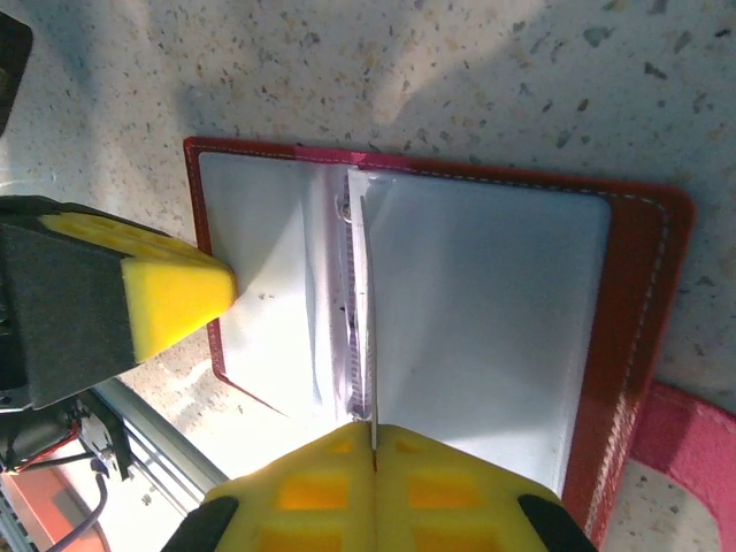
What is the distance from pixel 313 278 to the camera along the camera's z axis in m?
0.147

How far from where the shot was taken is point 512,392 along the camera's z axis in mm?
114

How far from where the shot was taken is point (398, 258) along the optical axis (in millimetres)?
123

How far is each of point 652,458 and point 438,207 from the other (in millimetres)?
74

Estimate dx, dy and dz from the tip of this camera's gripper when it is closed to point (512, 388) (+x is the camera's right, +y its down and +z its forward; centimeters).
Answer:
(3.5, -0.7, 2.0)

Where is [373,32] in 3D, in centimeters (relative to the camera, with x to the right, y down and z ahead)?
(0.1, -5.9, 10.7)

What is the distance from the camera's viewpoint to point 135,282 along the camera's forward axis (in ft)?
0.447

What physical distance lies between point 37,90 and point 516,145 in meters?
0.266

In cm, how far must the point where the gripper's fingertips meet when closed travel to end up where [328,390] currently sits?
7.1

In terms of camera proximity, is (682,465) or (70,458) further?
(70,458)

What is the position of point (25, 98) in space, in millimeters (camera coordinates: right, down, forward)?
(-196, -104, 254)

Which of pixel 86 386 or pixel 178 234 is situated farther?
pixel 178 234

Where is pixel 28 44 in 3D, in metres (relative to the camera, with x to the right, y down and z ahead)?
(-0.116, -0.080, 0.152)

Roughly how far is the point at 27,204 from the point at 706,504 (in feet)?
0.692

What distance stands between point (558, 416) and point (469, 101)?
77mm

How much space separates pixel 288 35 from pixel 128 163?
4.76 inches

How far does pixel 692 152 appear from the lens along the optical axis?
7.7 cm

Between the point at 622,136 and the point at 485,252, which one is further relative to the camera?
the point at 485,252

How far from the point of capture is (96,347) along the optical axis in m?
0.139

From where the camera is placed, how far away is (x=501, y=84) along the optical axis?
93mm

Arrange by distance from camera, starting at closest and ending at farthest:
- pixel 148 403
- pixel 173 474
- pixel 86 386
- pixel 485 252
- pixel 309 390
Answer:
pixel 485 252 → pixel 86 386 → pixel 309 390 → pixel 148 403 → pixel 173 474

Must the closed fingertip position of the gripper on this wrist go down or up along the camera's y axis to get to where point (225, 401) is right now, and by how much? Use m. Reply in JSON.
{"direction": "down", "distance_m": 0.026}

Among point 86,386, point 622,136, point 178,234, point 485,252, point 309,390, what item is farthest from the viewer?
point 178,234

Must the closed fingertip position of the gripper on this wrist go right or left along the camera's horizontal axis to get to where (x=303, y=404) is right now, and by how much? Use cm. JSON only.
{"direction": "left", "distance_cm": 2.7}

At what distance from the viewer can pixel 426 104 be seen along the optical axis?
10.5 centimetres

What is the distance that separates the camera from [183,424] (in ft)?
0.892

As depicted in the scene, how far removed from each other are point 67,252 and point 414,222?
0.101 m
